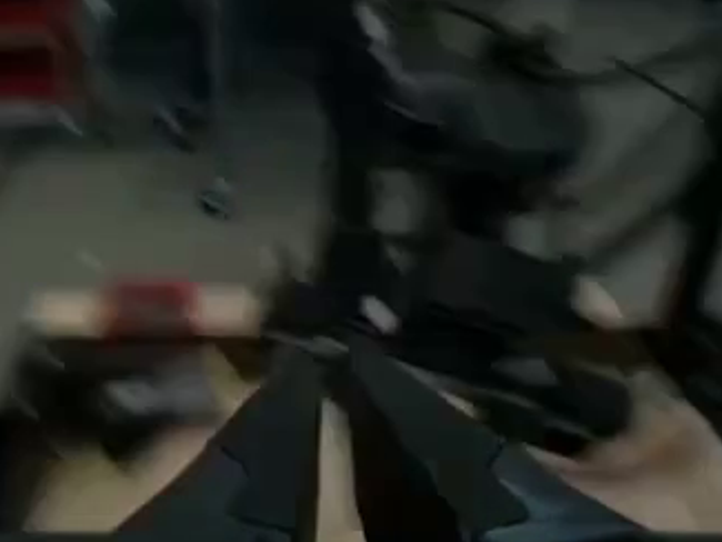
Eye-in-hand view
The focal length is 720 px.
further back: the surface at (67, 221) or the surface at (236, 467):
The surface at (67, 221)
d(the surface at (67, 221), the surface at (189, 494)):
3020 millimeters
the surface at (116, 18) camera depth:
3345 millimeters
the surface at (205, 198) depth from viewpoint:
2994 millimeters
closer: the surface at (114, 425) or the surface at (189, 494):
The surface at (189, 494)
